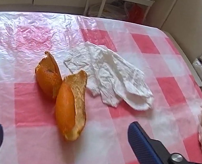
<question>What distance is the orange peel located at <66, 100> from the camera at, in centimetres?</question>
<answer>15.8cm.</answer>
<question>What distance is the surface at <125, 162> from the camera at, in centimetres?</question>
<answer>16.5cm.</answer>
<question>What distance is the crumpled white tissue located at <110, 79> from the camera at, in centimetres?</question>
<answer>22.9cm.</answer>
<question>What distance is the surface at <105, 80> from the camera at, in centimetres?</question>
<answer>22.4cm.</answer>
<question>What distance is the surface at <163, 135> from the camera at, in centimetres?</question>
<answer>20.6cm.</answer>
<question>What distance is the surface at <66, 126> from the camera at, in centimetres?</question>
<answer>14.6cm.</answer>
